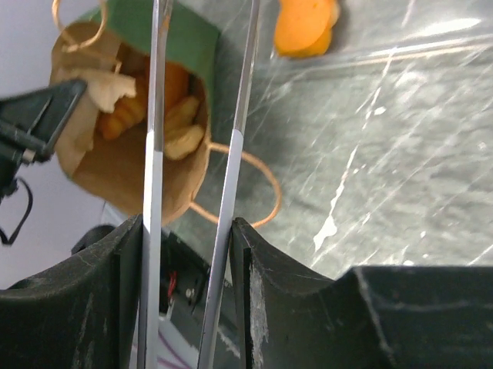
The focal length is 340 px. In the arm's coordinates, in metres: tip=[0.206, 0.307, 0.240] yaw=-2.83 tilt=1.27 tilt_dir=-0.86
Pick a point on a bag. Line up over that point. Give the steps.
Bag: at (101, 163)
Where the gripper would land: (402, 238)
Gap right in the picture ≈ -0.279 m
Gap up in the picture ≈ 0.098 m
Picture right, in the arm's axes = (cos(yaw), sin(yaw)) = (cos(-2.83), sin(-2.83)) = (-0.952, -0.307)
Picture up, in the arm's axes = (-sin(yaw), cos(yaw)) = (0.307, -0.952)
Move = gap right · picture right + gap up · picture up = -0.279 · (-0.952, -0.307) + 0.098 · (0.307, -0.952) = (0.296, -0.008) m
New position = tip + move = (0.206, 0.307) + (0.296, -0.008) = (0.502, 0.299) m
Length of the move = √(0.296² + (-0.008)²) = 0.296 m
Lined up before the move (within 0.02 m)? 0.296 ≥ 0.02, so no
